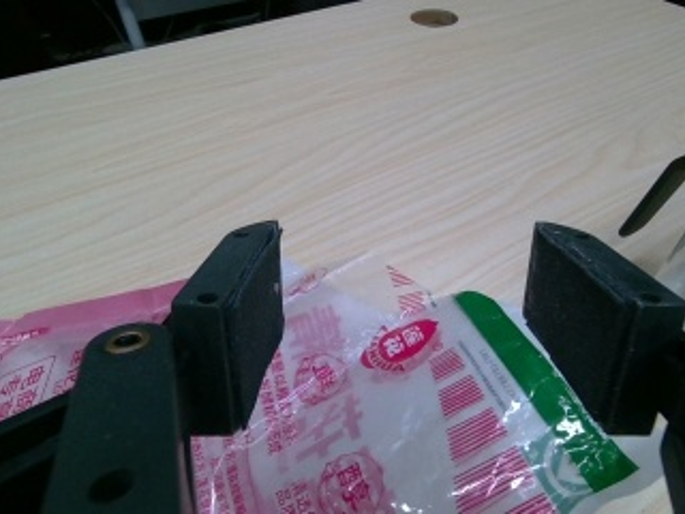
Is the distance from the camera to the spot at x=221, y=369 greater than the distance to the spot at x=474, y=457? no
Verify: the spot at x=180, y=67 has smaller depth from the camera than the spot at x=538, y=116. no
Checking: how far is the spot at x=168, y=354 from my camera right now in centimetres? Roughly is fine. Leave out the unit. 7
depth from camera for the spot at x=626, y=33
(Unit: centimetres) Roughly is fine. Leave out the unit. 44
